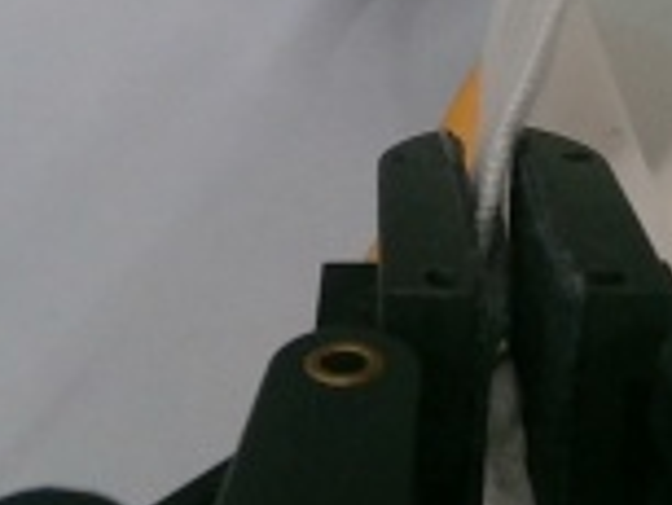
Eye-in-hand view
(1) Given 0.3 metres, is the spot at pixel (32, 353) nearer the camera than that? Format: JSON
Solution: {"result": true}
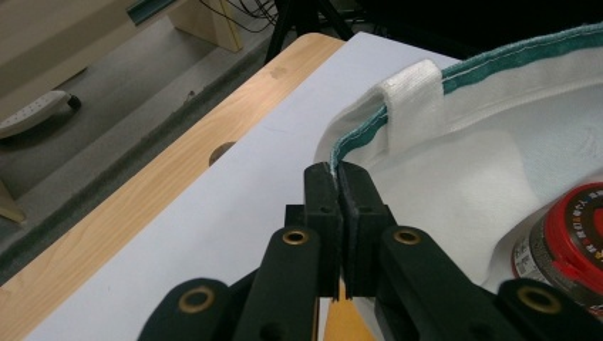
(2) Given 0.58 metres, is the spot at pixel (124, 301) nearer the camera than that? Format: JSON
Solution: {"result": true}
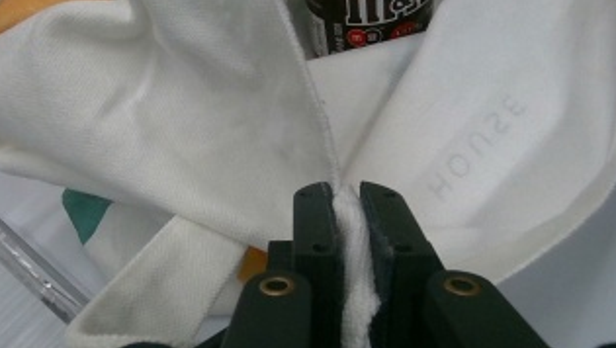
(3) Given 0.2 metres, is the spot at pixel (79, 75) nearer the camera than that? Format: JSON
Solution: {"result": true}
